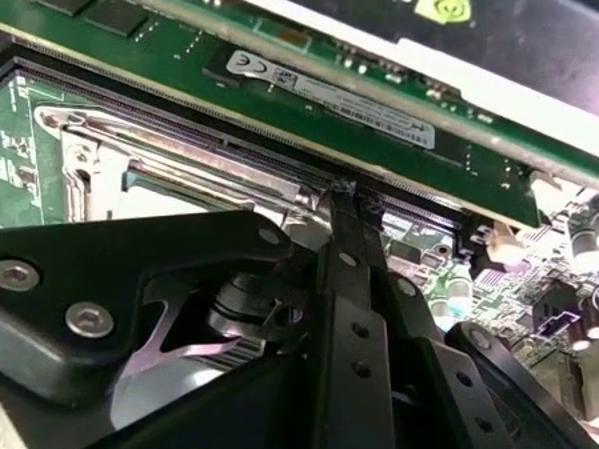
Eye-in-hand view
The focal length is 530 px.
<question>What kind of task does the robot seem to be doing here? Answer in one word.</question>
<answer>Assembly</answer>
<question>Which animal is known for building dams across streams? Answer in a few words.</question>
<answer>The beaver</answer>
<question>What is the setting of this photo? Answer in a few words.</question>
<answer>Inside an open computer</answer>
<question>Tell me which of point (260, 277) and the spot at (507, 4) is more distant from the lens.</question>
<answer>I'd go with point (260, 277).</answer>
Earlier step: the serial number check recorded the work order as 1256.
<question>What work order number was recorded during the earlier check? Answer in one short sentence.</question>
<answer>The recorded work order number was 1256.</answer>
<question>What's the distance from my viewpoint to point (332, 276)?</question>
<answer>It's 10.9 centimetres away.</answer>
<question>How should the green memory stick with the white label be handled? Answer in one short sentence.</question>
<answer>Hold it gently by its edges and avoid touching the metal contacts.</answer>
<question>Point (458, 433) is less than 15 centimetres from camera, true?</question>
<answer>Yes</answer>
